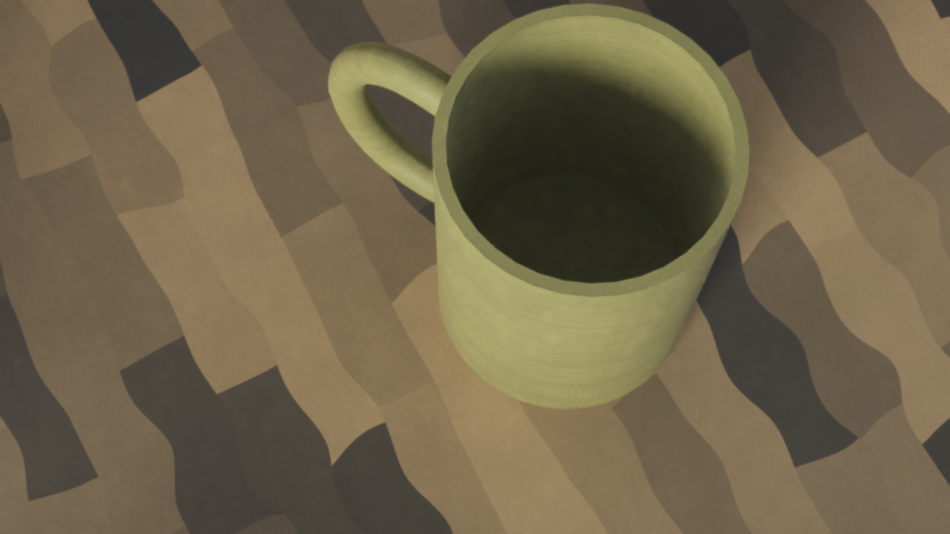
Prompt: Determine the additional camera distance of the spot at column 620, row 0 over the spot at column 522, row 117.
A. 2.6 inches B. 1.1 inches C. 1.7 inches D. 0.7 inches
Response: A

Prompt: What's the 3D distance the spot at column 894, row 256 to the mug @ column 563, row 190?
A. 2.3 inches B. 6.0 inches C. 3.7 inches
Response: C

Prompt: I need the actual distance from the spot at column 36, row 478 to the spot at column 617, row 95, not the on-screen one.
A. 7.2 inches B. 19.6 inches C. 11.9 inches
Response: A

Prompt: please estimate depth for the mug @ column 563, row 190
A. 60.1 inches B. 110.2 inches C. 32.8 inches D. 17.9 inches
Response: D

Prompt: How far away does the spot at column 894, row 256 sit from the point where this was shot?
A. 9.7 inches B. 2.8 inches C. 17.8 inches D. 5.2 inches
Response: C

Prompt: How far back from the lens is the spot at column 290, row 239?
A. 35.9 inches B. 17.8 inches
Response: B

Prompt: I'm wondering how far the spot at column 620, row 0 is from the spot at column 522, row 117.
A. 7.7 inches B. 3.3 inches C. 2.1 inches D. 5.0 inches
Response: B

